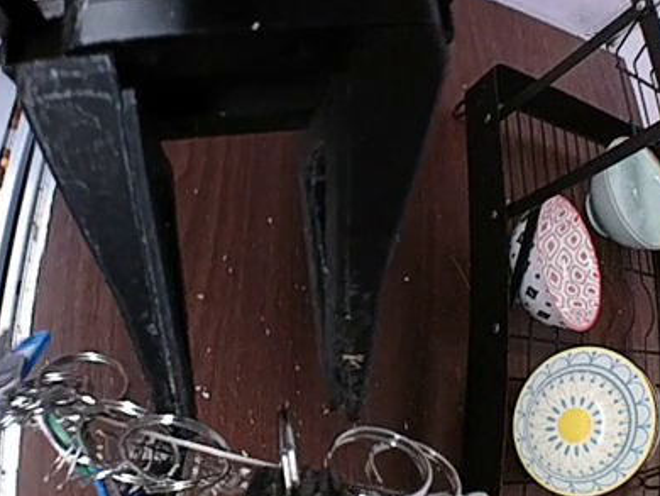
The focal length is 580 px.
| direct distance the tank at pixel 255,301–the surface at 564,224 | can't see any tank |
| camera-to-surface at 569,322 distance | 43.4 centimeters |
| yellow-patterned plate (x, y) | 584,418 |
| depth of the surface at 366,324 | 11.4 centimeters |
